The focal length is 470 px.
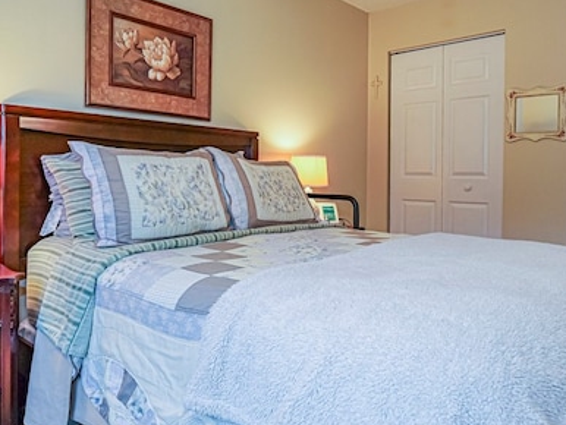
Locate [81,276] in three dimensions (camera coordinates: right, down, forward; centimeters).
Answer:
(-69, 21, 161)

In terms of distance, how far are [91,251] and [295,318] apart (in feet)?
3.26

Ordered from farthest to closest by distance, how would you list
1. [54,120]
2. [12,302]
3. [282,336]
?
[54,120] > [12,302] > [282,336]

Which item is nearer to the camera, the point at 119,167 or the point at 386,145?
the point at 119,167

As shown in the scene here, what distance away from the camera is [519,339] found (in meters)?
0.92

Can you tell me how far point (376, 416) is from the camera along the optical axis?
0.84 m

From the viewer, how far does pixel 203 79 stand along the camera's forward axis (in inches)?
113

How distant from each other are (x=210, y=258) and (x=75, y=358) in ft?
1.84

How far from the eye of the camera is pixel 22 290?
80.7 inches

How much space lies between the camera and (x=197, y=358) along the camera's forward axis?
4.01 feet

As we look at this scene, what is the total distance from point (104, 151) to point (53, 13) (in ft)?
2.71

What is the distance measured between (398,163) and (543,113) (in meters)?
1.25

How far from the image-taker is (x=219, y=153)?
97.4 inches

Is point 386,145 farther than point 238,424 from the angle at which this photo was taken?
Yes

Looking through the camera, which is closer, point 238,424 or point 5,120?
point 238,424

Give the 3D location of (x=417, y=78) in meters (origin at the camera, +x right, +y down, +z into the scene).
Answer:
(1.20, -1.20, 4.07)

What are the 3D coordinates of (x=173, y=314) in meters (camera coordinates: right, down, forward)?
(-0.30, 0.27, 1.30)

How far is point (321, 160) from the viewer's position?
3411 mm

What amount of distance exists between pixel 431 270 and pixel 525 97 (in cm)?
274

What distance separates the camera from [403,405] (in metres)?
0.82

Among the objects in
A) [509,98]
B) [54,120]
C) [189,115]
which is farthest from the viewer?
[509,98]

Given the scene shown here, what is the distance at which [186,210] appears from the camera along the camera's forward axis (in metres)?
2.01

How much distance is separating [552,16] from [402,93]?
1.29 metres
